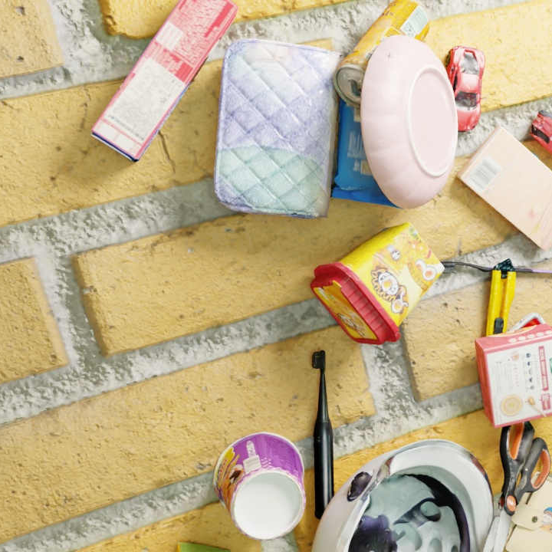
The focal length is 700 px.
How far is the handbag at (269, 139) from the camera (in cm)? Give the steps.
Opposite edges: (277, 41), (277, 214)
Real size across the line of sight ≈ 19.9 cm
Size in the image = 214 − 41 = 173 px
Distance from the camera = focal length × real size ÷ size in the image = 700 × 19.9 ÷ 173 = 80.5 cm
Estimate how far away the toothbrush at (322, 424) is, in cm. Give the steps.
Opposite edges: (321, 350), (324, 511)
Real size across the line of sight ≈ 20.1 cm
Size in the image = √((324 − 321)² + (511 − 350)²) = 161 px
Distance from the camera = focal length × real size ÷ size in the image = 700 × 20.1 ÷ 161 = 87.4 cm
